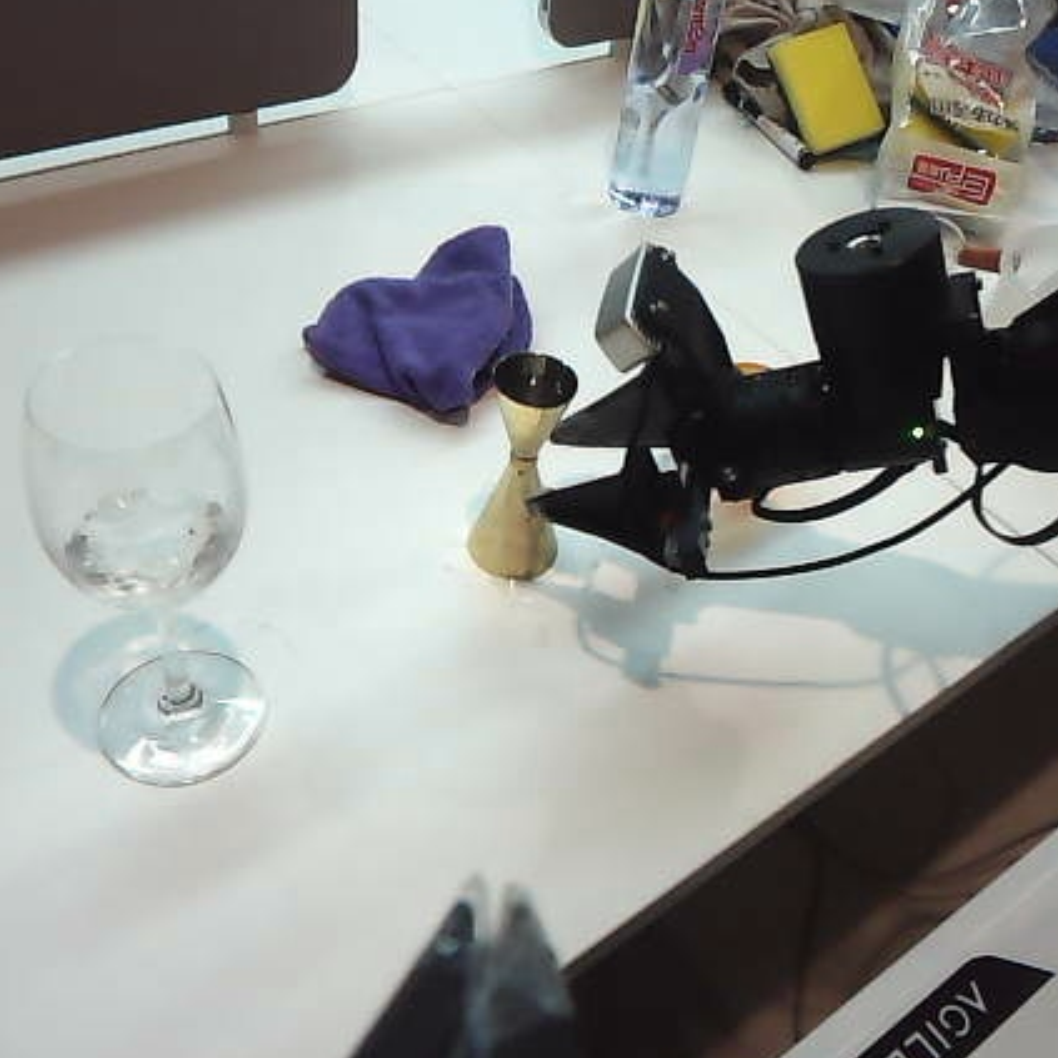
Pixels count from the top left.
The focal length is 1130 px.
(1) Is the x-value of the yellow sponge larger than that of the gold jigger in the image?
A. no
B. yes
Solution: B.
(2) If the gold jigger were nudged slightly to the left from the camera's view, would the gold jigger and the yellow sponge end up further apart or closer together?
A. closer together
B. further apart
Solution: B.
(3) Treating the image as a 2D array with row 0 at the bottom, is the gold jigger in a higher-numbered row than the yellow sponge?
A. no
B. yes
Solution: A.
